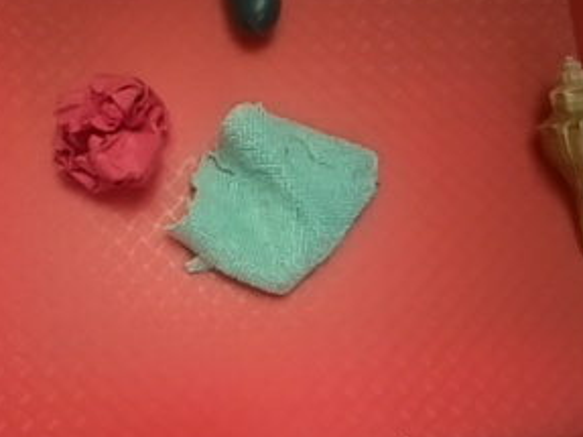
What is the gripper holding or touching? Nothing visible; no gripper is in view
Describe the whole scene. A piece of teal fabric with a frayed edge lies near the middle of a red, textured surface. A crumpled reddish-pink ball sits to its left, and a smooth dark rounded object is partly visible at the top edge. A tan spiral seashell is cut off by the right edge.
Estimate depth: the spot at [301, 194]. About 30 cm from the camera.
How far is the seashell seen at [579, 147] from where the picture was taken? The camera is 32 cm from the seashell seen at [579, 147].
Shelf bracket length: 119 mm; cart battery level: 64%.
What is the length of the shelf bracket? 119 mm
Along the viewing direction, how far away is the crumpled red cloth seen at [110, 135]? Looks like 29 cm.
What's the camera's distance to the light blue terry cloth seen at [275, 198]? It's roughly 30 cm from the lens.
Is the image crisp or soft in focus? Soft and slightly blurry
